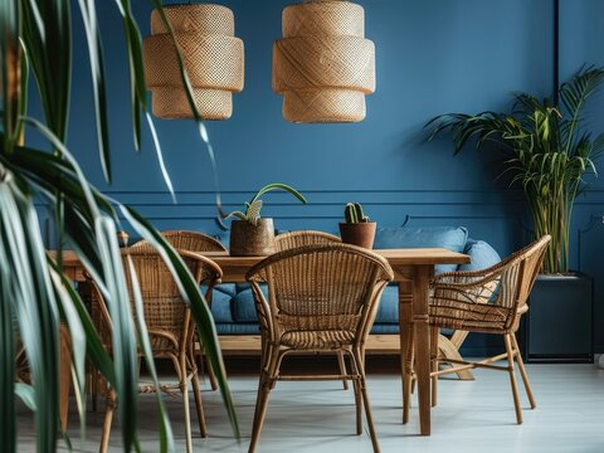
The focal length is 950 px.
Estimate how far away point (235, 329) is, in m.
5.508
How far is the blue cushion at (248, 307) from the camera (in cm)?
547.7
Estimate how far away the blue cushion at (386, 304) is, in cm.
546.1
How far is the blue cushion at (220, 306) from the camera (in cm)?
549.6
